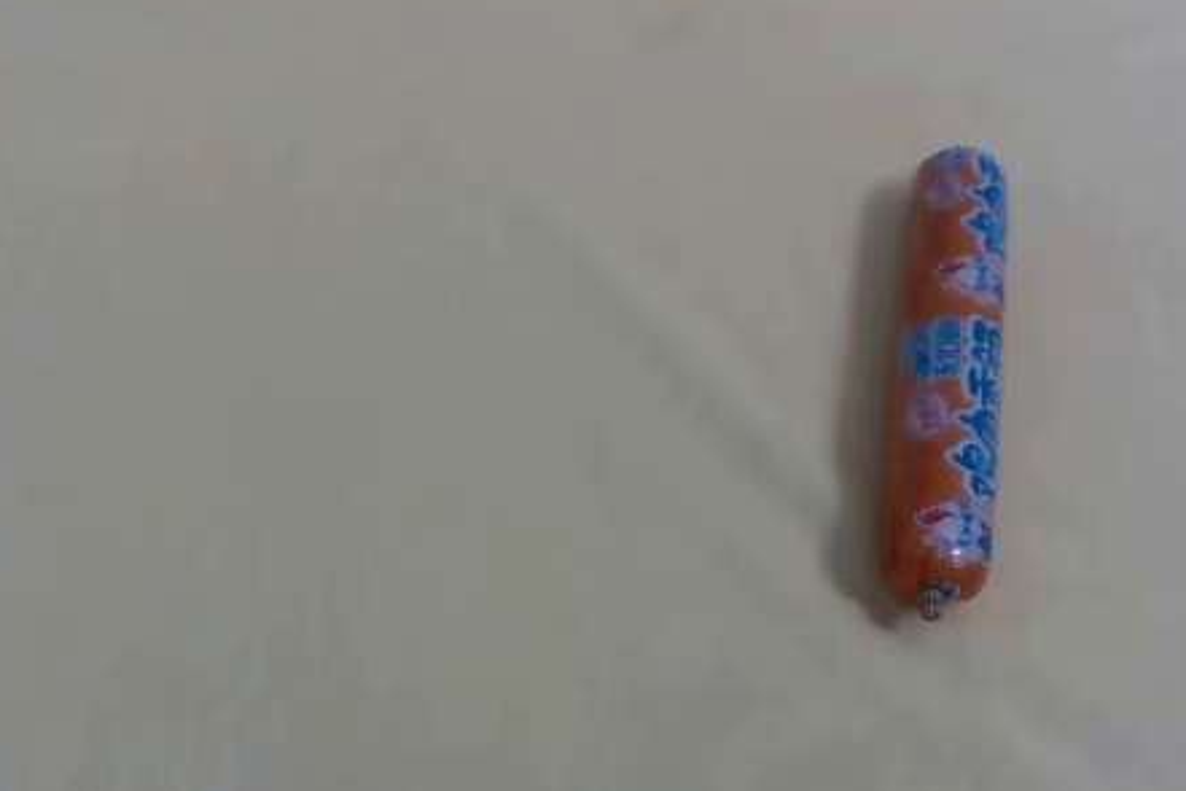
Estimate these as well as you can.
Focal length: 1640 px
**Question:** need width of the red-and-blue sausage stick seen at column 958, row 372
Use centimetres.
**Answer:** Maybe 2.7 cm.

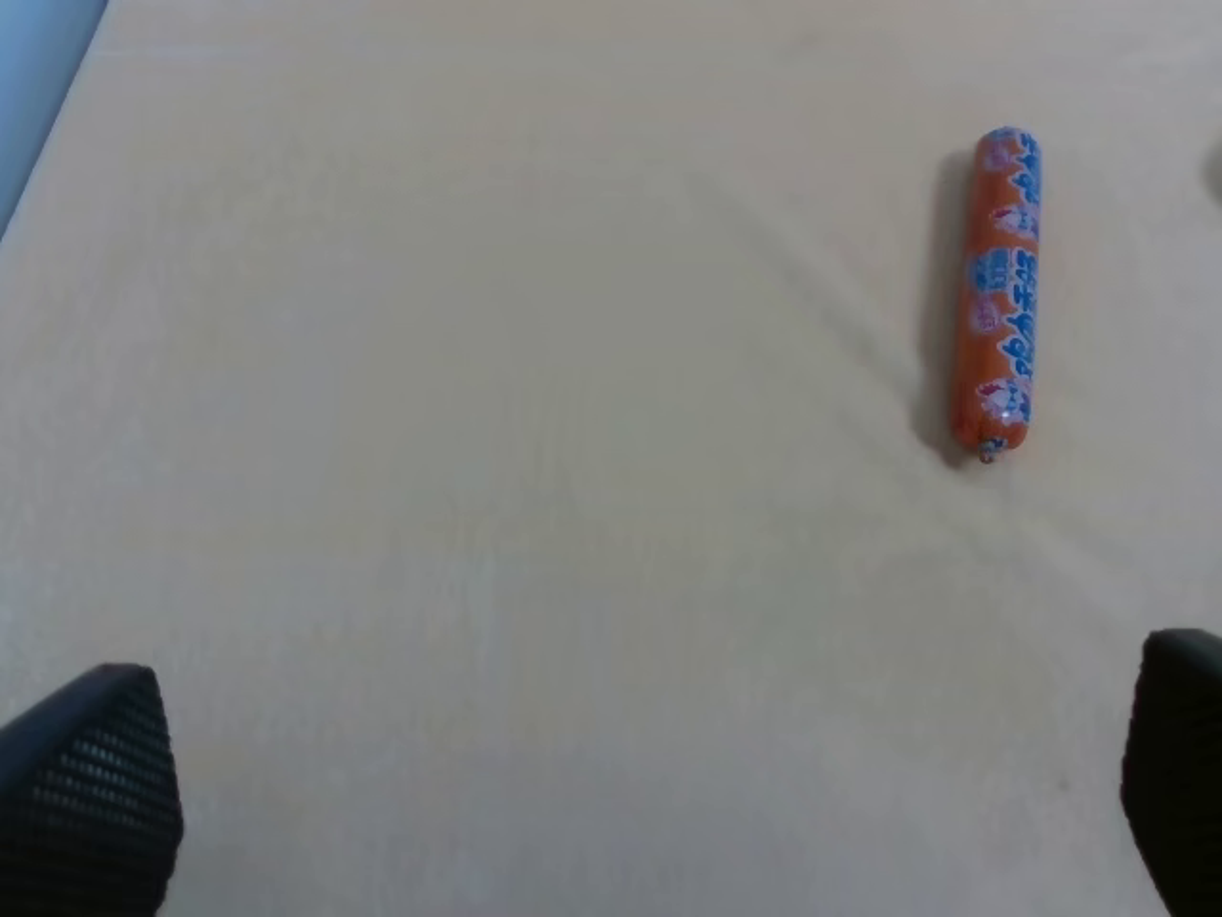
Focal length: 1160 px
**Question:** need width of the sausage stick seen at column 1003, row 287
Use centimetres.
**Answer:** Maybe 2.7 cm.

